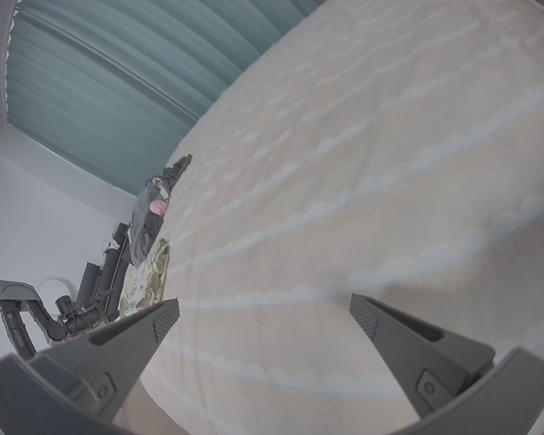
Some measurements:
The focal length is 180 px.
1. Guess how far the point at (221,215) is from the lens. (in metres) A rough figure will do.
Around 0.32 m
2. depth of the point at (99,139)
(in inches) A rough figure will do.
Around 55 in
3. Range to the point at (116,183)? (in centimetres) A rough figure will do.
Around 197 cm
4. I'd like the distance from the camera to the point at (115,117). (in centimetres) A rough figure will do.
Around 124 cm
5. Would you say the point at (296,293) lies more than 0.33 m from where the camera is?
Nope
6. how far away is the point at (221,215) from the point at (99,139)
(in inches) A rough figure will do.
Around 88 in
